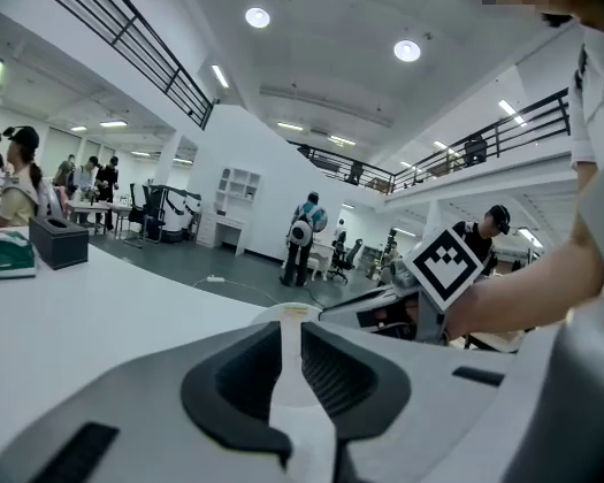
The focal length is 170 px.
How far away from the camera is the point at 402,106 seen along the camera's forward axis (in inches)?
171.74

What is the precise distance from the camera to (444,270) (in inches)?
5.83

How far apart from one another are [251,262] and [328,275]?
1.919m

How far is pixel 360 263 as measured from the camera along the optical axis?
6001 millimetres

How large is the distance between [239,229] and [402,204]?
4439 millimetres

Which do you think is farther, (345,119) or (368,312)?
(345,119)

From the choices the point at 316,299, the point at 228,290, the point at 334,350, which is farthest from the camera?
the point at 316,299

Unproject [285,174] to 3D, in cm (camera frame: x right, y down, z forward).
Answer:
(-36.3, -156.6, 385.1)

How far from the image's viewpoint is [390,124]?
547.5 cm

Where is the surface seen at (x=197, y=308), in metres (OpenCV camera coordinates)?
(-0.260, 0.171, 0.376)

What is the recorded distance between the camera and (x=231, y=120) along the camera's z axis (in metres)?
3.631

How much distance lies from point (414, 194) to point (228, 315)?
4.978 m

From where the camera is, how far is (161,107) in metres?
2.186

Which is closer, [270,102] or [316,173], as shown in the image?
[316,173]

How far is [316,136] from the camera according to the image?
6.672 meters

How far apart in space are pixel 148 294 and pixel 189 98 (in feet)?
15.732

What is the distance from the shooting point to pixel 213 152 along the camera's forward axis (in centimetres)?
367.0
